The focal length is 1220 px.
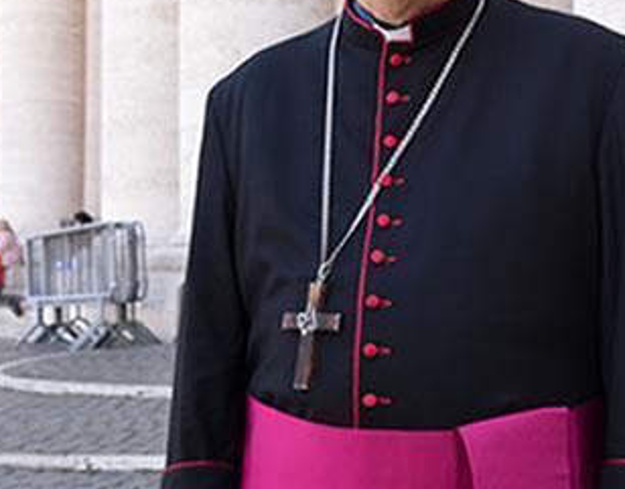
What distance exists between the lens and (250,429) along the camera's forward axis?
199 centimetres

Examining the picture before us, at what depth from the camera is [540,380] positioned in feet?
5.75

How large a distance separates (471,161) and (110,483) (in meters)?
5.50

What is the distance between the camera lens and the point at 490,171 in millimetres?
1798

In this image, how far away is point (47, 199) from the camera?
21.9 meters

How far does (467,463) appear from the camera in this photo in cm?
172

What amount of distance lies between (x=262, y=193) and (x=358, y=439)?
1.43 feet

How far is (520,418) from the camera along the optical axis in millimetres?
1707

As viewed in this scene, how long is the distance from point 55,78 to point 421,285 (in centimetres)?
2108

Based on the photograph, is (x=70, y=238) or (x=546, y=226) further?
(x=70, y=238)

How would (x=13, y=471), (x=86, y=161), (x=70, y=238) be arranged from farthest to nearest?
(x=86, y=161) → (x=70, y=238) → (x=13, y=471)

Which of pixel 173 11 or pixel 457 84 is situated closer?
pixel 457 84

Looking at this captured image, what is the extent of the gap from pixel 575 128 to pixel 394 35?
36 cm

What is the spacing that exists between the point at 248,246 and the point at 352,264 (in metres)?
0.22

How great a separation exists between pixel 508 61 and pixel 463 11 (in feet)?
0.40

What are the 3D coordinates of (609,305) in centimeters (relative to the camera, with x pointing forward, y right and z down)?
(174, 43, 9)

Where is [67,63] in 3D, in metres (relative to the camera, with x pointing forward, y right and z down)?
(22.25, -4.36, -3.24)

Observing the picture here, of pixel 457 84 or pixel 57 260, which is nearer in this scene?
pixel 457 84

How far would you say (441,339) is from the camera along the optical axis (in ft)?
5.78

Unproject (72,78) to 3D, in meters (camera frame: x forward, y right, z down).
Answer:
(22.32, -4.31, -2.99)

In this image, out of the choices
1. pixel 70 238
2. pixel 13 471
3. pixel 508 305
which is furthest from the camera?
pixel 70 238

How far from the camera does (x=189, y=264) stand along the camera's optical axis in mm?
2068

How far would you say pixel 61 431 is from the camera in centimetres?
855
